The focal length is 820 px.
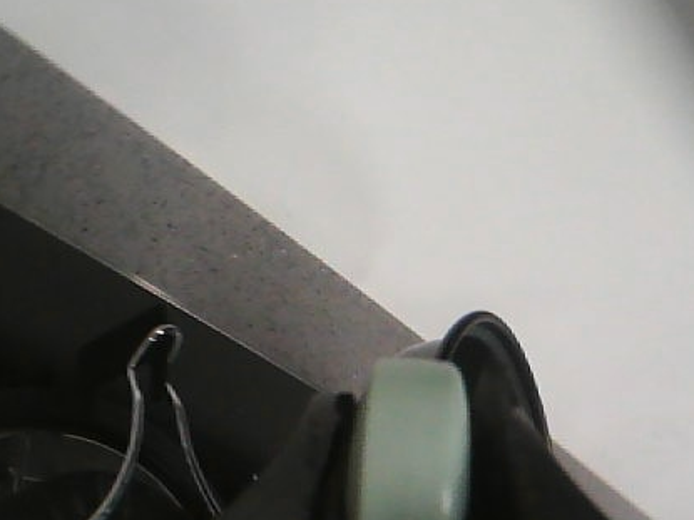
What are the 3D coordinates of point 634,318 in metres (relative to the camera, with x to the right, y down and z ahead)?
(0.212, 0.043, 0.588)

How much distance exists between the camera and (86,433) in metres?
0.321

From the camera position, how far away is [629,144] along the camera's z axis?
45.6cm

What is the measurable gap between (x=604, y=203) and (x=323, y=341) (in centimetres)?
19.3

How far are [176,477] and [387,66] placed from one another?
0.755 feet

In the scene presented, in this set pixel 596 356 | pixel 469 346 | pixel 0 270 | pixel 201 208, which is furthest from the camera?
pixel 596 356

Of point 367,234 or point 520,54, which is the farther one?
point 367,234

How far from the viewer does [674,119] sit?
0.441 meters

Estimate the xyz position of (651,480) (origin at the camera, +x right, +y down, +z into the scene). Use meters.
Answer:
(0.305, 0.221, 0.798)

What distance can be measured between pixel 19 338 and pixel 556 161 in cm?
29.5

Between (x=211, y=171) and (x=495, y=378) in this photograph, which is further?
(x=211, y=171)

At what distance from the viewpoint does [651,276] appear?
550mm

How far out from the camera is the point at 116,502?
276mm

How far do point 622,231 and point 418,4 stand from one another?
0.700 feet

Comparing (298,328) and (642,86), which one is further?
(298,328)

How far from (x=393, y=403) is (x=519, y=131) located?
369 mm

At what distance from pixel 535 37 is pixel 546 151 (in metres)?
0.078

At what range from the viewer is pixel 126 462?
11.05 inches

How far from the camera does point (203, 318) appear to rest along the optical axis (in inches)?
16.94

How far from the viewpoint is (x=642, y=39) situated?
402 millimetres

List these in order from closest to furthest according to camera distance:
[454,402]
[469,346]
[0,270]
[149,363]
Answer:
[454,402] → [469,346] → [149,363] → [0,270]

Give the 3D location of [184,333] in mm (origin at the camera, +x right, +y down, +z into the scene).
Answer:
(-79, 36, 413)

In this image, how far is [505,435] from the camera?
0.102m
